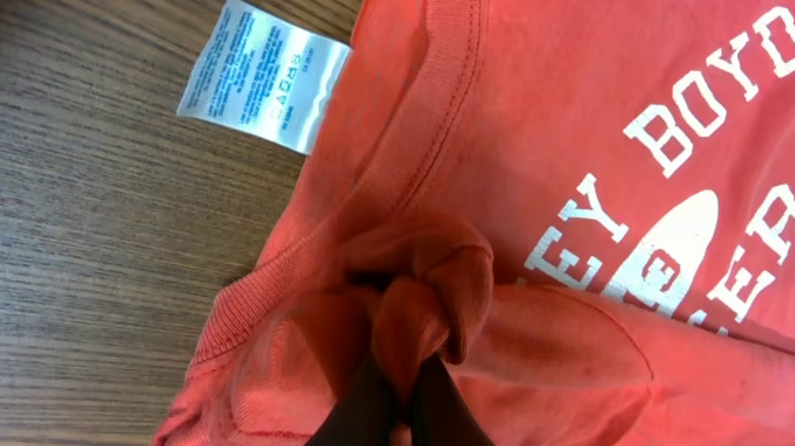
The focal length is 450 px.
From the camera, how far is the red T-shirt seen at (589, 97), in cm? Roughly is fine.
The depth is 17 centimetres.
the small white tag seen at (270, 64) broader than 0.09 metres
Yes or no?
No
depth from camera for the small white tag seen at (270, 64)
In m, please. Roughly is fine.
0.13 metres, roughly.
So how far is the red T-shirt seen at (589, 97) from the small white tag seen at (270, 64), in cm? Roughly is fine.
Around 12 centimetres.
